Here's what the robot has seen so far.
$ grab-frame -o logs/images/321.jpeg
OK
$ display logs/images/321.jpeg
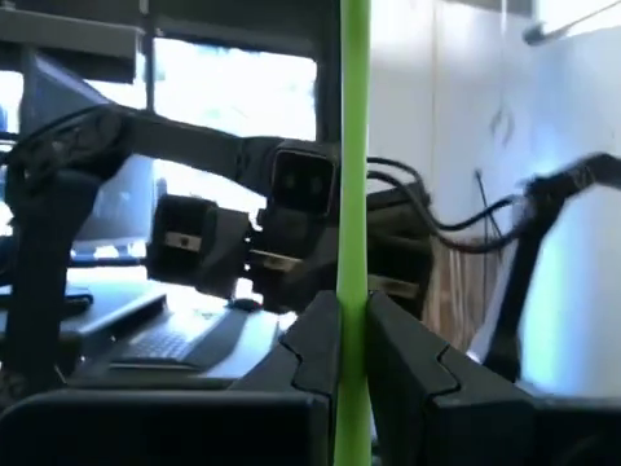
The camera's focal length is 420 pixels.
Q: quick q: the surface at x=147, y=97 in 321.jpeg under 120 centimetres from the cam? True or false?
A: False
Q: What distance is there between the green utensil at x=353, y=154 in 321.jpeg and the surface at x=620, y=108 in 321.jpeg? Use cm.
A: 337.1
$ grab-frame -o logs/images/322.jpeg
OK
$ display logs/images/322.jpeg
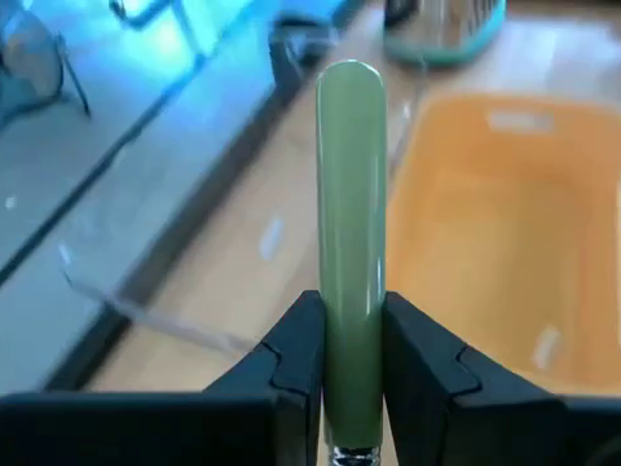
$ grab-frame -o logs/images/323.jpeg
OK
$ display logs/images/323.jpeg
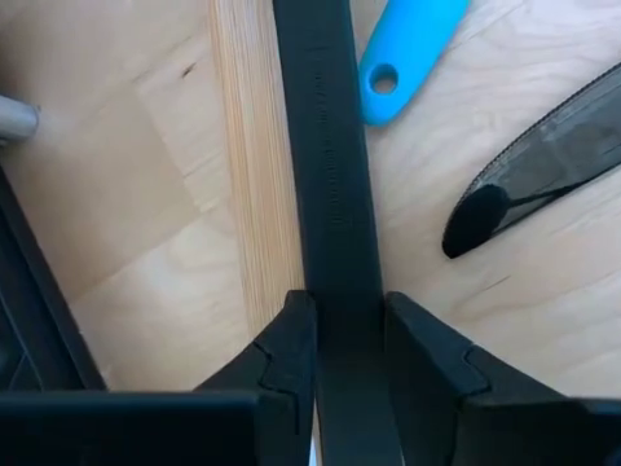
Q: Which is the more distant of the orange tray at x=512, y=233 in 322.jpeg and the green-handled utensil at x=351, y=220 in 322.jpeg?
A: orange tray
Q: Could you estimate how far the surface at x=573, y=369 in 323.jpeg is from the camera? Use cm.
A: 9.4
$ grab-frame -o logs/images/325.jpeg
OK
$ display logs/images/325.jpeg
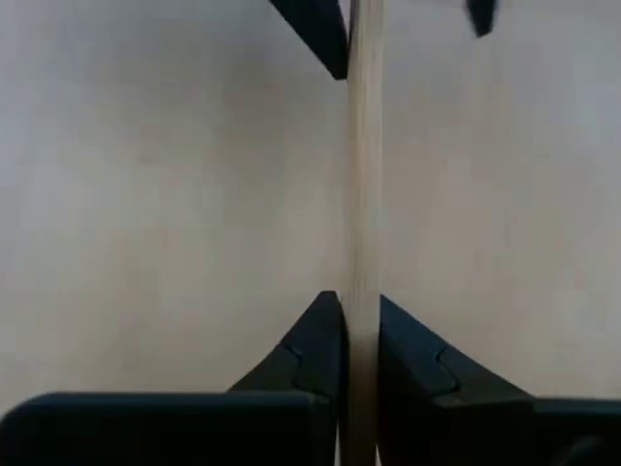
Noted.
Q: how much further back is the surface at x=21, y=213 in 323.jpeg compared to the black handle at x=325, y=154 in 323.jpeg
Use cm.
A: 3.2
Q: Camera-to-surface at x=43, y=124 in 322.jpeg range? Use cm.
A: 210.3
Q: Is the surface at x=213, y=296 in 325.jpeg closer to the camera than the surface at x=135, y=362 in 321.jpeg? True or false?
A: True
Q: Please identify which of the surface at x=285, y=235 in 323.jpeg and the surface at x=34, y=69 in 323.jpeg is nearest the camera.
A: surface at x=285, y=235 in 323.jpeg
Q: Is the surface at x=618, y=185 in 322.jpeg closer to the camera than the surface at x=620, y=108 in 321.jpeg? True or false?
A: True
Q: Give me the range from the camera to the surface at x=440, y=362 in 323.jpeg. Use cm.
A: 6.8
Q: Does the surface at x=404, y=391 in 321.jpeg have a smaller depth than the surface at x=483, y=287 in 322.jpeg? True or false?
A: True
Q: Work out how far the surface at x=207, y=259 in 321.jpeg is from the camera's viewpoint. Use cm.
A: 29.2
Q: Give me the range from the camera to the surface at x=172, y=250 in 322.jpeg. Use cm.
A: 36.6
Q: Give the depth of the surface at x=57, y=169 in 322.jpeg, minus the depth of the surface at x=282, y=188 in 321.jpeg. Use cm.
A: 156.6
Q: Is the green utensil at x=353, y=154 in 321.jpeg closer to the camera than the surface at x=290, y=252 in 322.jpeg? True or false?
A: True
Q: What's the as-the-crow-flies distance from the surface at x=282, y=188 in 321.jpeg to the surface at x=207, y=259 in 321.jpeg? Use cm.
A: 7.8
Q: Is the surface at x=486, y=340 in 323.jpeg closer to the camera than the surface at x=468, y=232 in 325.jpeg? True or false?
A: True
